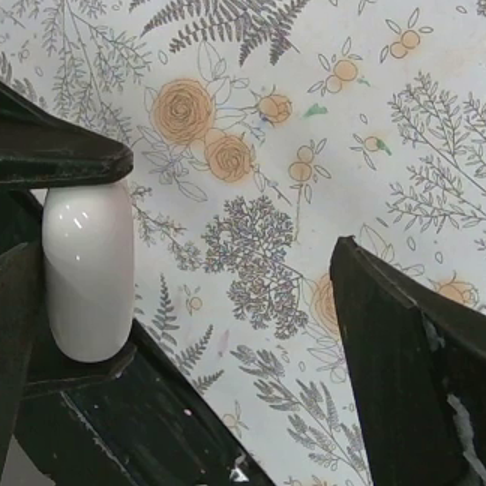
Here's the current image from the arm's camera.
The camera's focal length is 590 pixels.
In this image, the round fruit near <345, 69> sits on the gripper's right.
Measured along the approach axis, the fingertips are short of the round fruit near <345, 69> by 17 cm.
